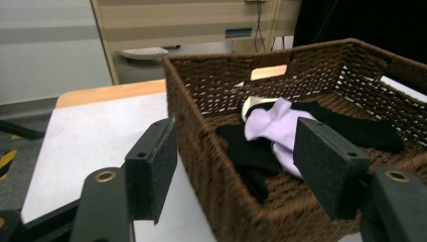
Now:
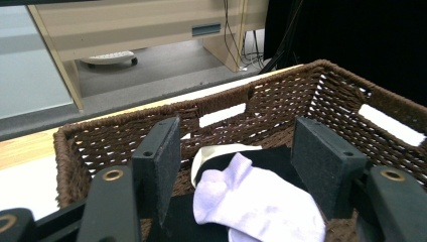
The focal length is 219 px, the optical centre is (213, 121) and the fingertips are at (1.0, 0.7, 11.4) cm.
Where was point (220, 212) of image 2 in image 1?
[266, 132]
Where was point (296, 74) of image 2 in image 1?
[329, 47]
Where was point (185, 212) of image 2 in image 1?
[238, 135]
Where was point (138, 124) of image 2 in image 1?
[211, 65]
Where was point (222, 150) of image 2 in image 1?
[265, 100]
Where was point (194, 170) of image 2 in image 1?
[244, 110]
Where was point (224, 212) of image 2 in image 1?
[269, 132]
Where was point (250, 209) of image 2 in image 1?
[289, 132]
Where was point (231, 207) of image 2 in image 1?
[275, 130]
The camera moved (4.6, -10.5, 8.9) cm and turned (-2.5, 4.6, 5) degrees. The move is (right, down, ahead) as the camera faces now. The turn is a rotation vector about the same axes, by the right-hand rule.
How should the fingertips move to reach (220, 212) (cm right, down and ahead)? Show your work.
Match in image 1: (266, 132)
Lens distortion: small
Corrected for the turn = (266, 132) rotated by (2.5, -4.6, -5) degrees = (248, 119)
Shift in y = 119 − 212 = -93 px
Pixels from centre = 119 − 121 = -2 px
Depth = (focal length × move down − pixels from centre × move ahead) ÷ shift = (219 × (-10.5) − (-2) × 8.9) ÷ (-93) = (-2299.5 − (-17.8)) ÷ (-93) = -2281.7 ÷ (-93) = 24.5 cm
Right of the camera = (x − centre x) × depth ÷ focal length = (220 − 213) × 24.5 ÷ 219 = 0.8 cm
Down from the camera = (y − centre y) × depth ÷ focal length = (212 − 121) × 24.5 ÷ 219 = 10.2 cm
From the fingertips = (right, down, depth) − fingertips = (0.8, 10.2, 24.5) − (1.0, 0.7, 11.4) = (-0.2, 9.5, 13.1) cm
Between the fingers? no
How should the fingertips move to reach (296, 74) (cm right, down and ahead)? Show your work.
Match in image 1: (329, 47)
Lens distortion: small
Corrected for the turn = (329, 47) rotated by (2.5, -4.6, -5) degrees = (302, 30)
Shift in y = 30 − 74 = -44 px
Pixels from centre = 30 − 121 = -91 px
Depth = (focal length × move down − pixels from centre × move ahead) ÷ shift = (219 × (-10.5) − (-91) × 8.9) ÷ (-44) = (-2299.5 − (-809.9)) ÷ (-44) = -1489.6 ÷ (-44) = 33.9 cm
Right of the camera = (x − centre x) × depth ÷ focal length = (296 − 213) × 33.9 ÷ 219 = 12.8 cm
Down from the camera = (y − centre y) × depth ÷ focal length = (74 − 121) × 33.9 ÷ 219 = -7.3 cm
From the fingertips = (right, down, depth) − fingertips = (12.8, -7.3, 33.9) − (1.0, 0.7, 11.4) = (11.8, -8.0, 22.5) cm
Between the fingers? no
